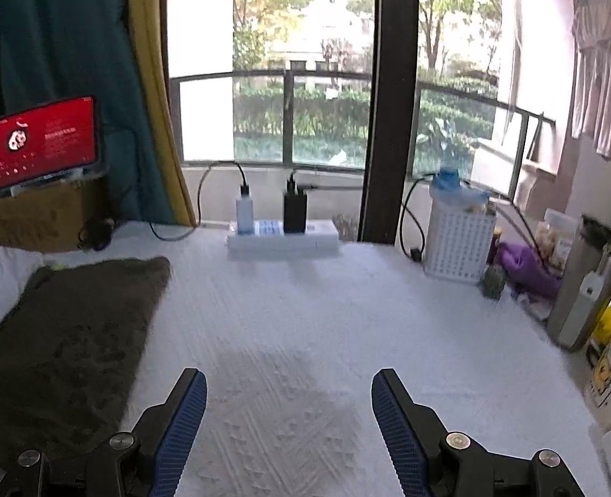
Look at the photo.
Input: is the point at (241, 98) nearer to camera compared to the point at (219, 333)
Output: nope
Input: Quick check: how far is the point at (241, 98) from the point at (168, 163) (inches)?
Output: 64
Input: Depth comparison between the point at (560, 323) and the point at (232, 97): which is farther?
Output: point at (232, 97)
Input: Please tell me whether the point at (123, 271) or the point at (168, 163) is farther from the camera.
Output: point at (168, 163)
Input: Say whether the point at (113, 281) is located less than 6.5 inches from the camera that shot this.
Output: nope
Input: How much is the distance from the point at (560, 323) to the point at (219, 333) (inches)?
Output: 17
